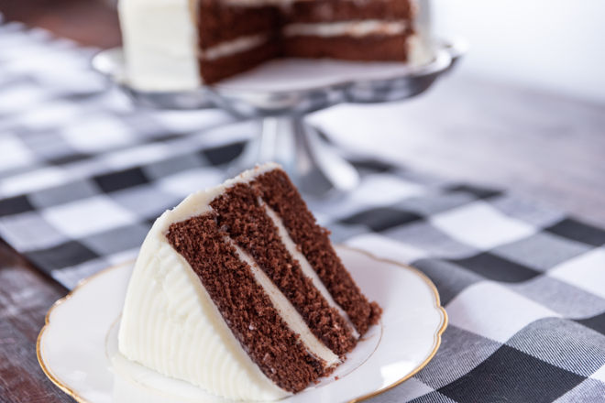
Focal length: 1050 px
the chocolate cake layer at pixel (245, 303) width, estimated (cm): 2.4
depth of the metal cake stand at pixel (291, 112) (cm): 78.3
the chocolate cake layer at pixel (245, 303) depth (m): 0.540
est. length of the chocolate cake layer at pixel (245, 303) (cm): 10.5
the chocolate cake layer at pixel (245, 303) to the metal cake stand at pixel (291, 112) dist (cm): 27.2
